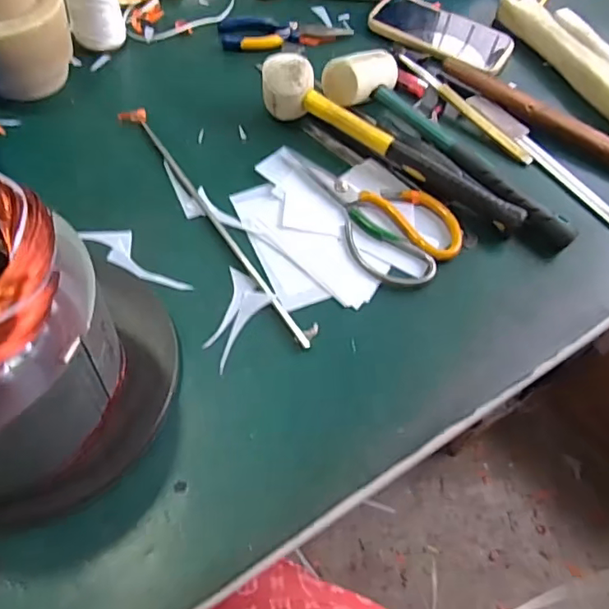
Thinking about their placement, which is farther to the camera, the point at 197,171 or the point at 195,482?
the point at 197,171

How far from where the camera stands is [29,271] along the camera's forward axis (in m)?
0.256

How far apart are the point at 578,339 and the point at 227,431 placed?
0.960ft

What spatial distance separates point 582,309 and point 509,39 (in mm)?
361

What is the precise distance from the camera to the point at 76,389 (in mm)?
302

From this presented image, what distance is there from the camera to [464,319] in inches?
18.26

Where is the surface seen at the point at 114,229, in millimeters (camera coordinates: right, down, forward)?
(-167, -66, 475)

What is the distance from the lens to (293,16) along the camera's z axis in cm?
64.8

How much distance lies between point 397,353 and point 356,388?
0.151 ft

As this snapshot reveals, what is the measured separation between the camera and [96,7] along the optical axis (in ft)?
1.798

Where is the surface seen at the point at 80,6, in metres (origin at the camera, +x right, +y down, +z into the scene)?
(-0.237, -0.317, 0.555)

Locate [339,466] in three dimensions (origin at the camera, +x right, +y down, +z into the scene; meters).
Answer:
(0.024, 0.113, 0.396)

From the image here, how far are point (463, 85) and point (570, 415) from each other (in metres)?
0.856

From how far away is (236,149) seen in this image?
1.733 ft

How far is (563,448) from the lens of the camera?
1.201 m

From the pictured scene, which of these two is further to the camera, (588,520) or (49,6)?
(588,520)

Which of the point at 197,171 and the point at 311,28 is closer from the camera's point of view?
the point at 197,171

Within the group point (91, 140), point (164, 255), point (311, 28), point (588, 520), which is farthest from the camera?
point (588, 520)

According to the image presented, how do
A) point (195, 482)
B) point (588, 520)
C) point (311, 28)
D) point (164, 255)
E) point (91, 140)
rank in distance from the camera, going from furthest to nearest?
point (588, 520)
point (311, 28)
point (91, 140)
point (164, 255)
point (195, 482)

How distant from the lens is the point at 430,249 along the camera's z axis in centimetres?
48.2

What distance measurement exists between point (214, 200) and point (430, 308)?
0.215m

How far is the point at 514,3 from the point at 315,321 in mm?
493

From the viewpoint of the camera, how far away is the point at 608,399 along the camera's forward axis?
3.578 ft
